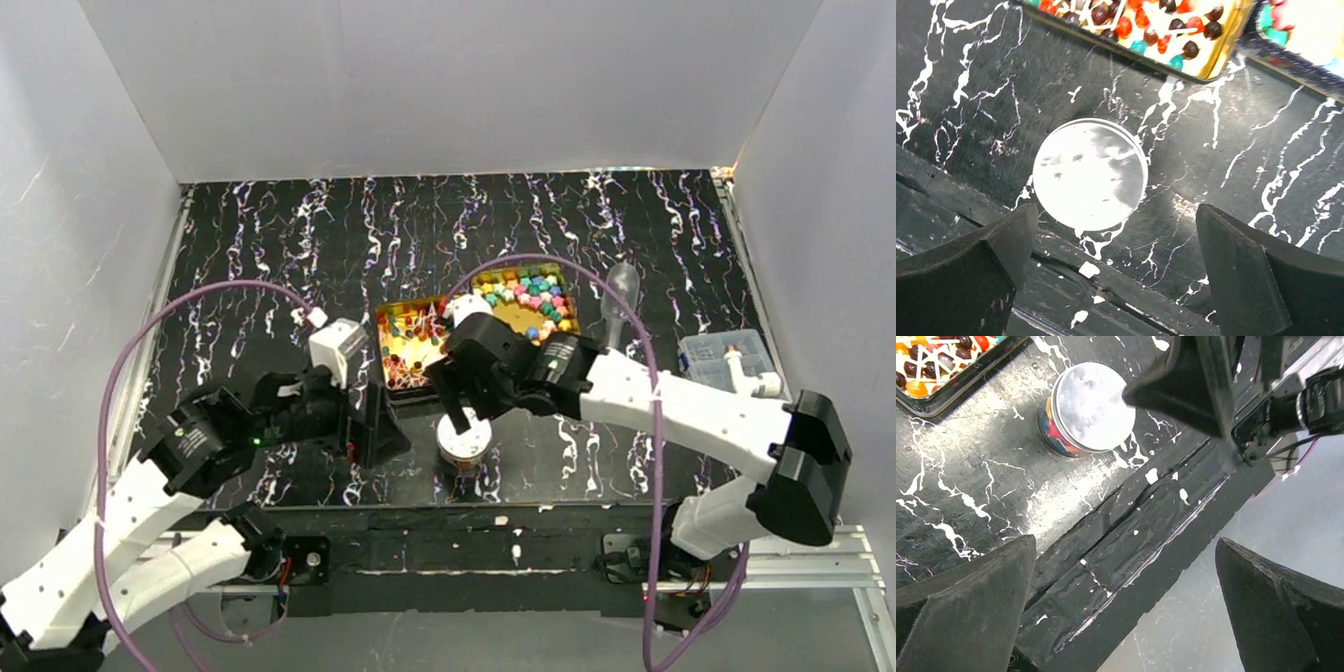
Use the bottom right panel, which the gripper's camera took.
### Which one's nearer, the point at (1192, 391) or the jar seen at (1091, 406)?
The point at (1192, 391)

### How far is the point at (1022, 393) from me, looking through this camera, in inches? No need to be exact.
13 in

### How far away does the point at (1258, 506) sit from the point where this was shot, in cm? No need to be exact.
49 cm

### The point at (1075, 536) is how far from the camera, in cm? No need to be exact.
36 cm

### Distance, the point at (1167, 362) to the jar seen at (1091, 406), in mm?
137 mm

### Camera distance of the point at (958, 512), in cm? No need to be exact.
30 cm

